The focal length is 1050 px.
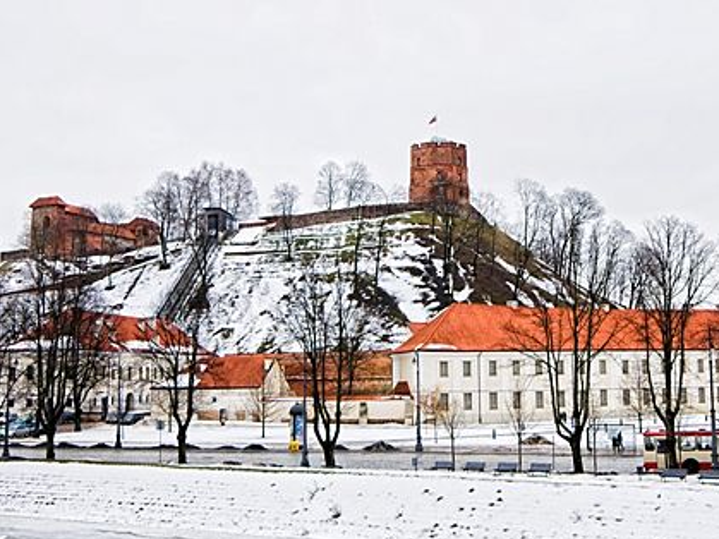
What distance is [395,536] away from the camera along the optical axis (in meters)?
30.1

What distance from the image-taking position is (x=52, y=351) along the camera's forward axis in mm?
50190

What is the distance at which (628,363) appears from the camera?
3078 inches

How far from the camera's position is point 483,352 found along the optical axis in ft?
255

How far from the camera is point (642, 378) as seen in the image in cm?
7704

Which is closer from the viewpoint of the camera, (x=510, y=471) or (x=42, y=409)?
(x=510, y=471)

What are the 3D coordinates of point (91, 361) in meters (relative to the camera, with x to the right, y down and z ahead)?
(-13.89, 4.77, 55.33)

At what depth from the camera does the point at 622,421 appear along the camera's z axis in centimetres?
7218

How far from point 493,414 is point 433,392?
5334mm

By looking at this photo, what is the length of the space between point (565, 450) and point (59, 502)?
26.0m

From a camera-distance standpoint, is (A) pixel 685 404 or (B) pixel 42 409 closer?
(B) pixel 42 409

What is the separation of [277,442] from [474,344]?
20.8m

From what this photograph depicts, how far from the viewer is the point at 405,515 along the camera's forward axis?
1224 inches

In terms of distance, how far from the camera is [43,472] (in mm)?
41026

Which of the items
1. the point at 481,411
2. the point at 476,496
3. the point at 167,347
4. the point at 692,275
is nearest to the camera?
the point at 476,496

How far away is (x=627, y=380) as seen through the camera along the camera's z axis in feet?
257

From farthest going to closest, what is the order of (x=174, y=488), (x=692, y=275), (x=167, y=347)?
(x=167, y=347) > (x=692, y=275) > (x=174, y=488)

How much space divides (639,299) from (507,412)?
1023 inches

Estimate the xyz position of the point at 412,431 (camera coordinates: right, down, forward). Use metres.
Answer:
(3.48, 10.50, 67.89)

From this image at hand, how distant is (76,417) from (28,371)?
9766mm

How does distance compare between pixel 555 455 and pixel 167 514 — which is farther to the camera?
pixel 555 455

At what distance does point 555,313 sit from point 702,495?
4886 cm

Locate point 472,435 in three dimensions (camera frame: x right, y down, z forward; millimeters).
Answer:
(7165, 10436, 65897)
